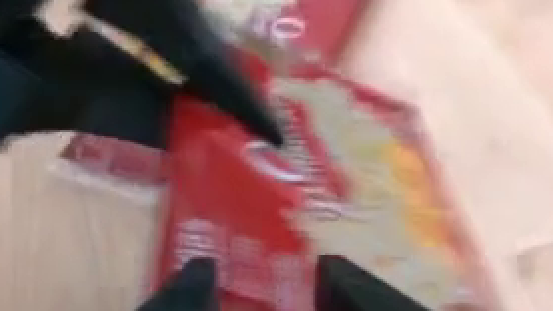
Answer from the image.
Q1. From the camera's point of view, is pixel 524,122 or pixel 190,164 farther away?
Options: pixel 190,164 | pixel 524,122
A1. pixel 524,122

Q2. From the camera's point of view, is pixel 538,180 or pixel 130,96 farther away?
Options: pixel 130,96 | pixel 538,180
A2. pixel 538,180

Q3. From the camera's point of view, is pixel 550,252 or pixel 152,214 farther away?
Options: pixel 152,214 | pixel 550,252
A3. pixel 152,214

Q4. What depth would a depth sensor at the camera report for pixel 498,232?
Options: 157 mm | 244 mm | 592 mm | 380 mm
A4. 244 mm

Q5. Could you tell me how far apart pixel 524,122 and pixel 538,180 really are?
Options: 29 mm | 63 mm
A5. 29 mm

